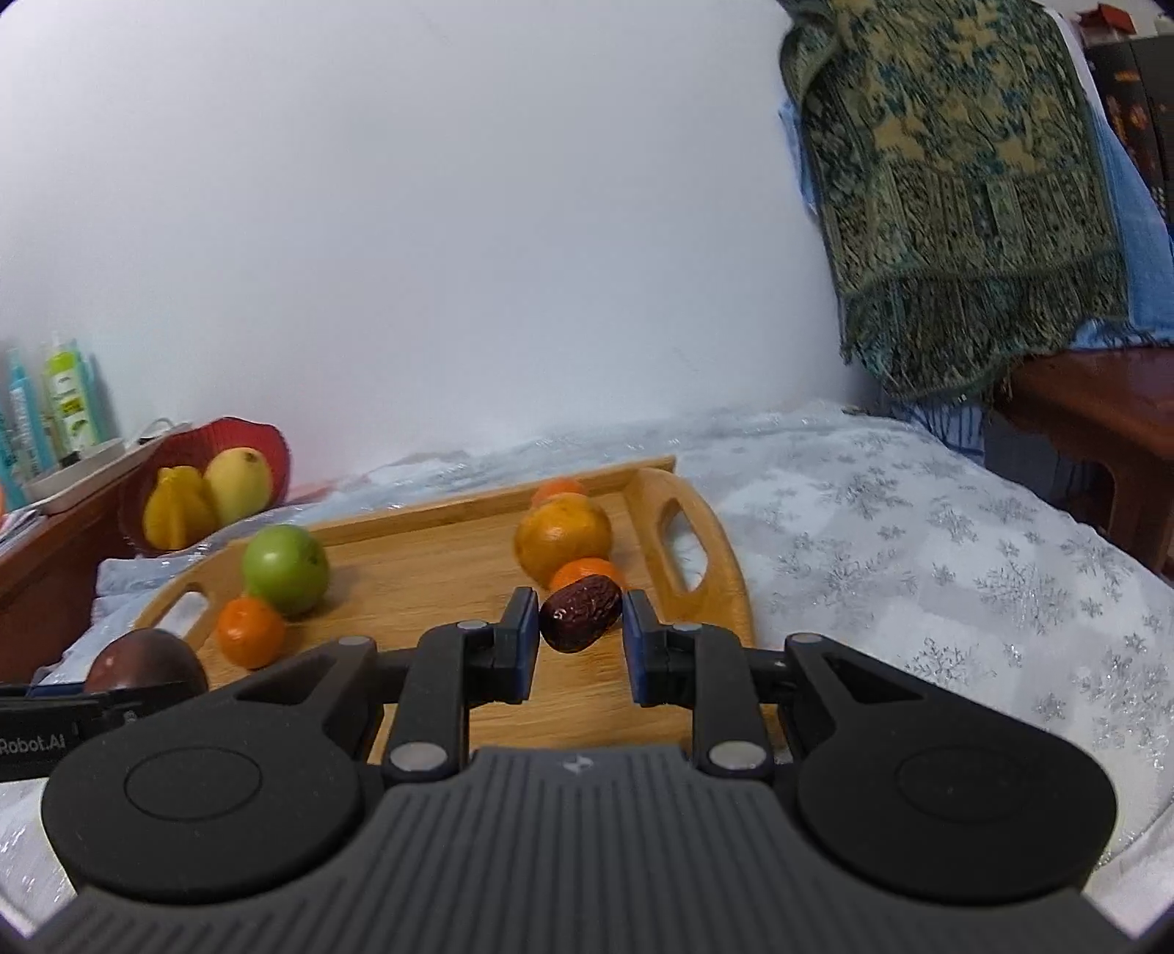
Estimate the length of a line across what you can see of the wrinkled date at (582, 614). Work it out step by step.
Real size: about 1.6 cm
Opposite edges: (566, 586), (597, 639)
Size in the image = sqrt((597 - 566)^2 + (639 - 586)^2) = 61 px
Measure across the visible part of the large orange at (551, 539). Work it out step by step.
Real size: about 5.2 cm
Opposite edges: (516, 558), (605, 513)
Size in the image = sqrt((605 - 516)^2 + (558 - 513)^2) = 100 px
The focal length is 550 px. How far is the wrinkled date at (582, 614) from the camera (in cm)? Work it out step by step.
Distance from the camera = focal length * real size / size in the image = 550 * 1.6 / 61 = 14.4 cm
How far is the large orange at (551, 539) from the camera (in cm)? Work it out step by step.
Distance from the camera = focal length * real size / size in the image = 550 * 5.2 / 100 = 28.6 cm
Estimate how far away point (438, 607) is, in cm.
29.6
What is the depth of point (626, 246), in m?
0.63
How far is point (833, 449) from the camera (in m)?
0.44
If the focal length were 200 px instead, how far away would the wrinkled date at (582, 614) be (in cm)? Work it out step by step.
Distance from the camera = focal length * real size / size in the image = 200 * 1.6 / 61 = 5.2 cm
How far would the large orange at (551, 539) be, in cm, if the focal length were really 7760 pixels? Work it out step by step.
Distance from the camera = focal length * real size / size in the image = 7760 * 5.2 / 100 = 403.5 cm
